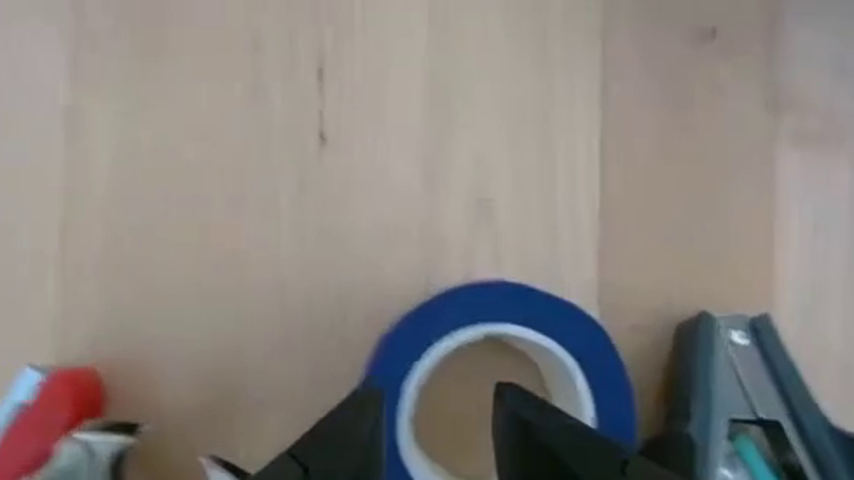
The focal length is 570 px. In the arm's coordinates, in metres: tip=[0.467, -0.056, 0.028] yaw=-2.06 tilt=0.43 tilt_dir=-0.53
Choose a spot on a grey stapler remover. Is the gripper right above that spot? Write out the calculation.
Grey stapler remover: pixel (758, 426)
Where the gripper would land: (430, 394)
Gap right in the image ≈ 0.076 m
Gap up in the image ≈ -0.007 m
Image right, in the arm's axes = (cos(yaw), sin(yaw)) = (cos(-2.06), sin(-2.06)) = (-0.470, -0.883)
Image up, in the arm's axes = (-sin(yaw), cos(yaw)) = (0.883, -0.470)
Move = gap right × image right + gap up × image up = 0.076 × (-0.470, -0.883) + (-0.007) × (0.883, -0.470) = (-0.042, -0.064) m
Target = tip + move = (0.467, -0.056) + (-0.042, -0.064) = (0.425, -0.120) m
Distance to move = √((-0.042)² + (-0.064)²) = 0.077 m
Lined up (within 0.02 m)? 0.077 ≥ 0.02, so no
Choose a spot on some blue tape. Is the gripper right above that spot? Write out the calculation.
Blue tape: pixel (608, 390)
Where the gripper would land: (430, 394)
Gap right in the image ≈ 0.038 m
Gap up in the image ≈ 0.002 m
Image right, in the arm's axes = (cos(yaw), sin(yaw)) = (cos(-2.06), sin(-2.06)) = (-0.470, -0.883)
Image up, in the arm's axes = (-sin(yaw), cos(yaw)) = (0.883, -0.470)
Move = gap right × image right + gap up × image up = 0.038 × (-0.470, -0.883) + 0.002 × (0.883, -0.470) = (-0.016, -0.034) m
Target = tip + move = (0.467, -0.056) + (-0.016, -0.034) = (0.451, -0.090) m
Distance to move = √((-0.016)² + (-0.034)²) = 0.038 m
Lined up (within 0.02 m)? 0.038 ≥ 0.02, so no
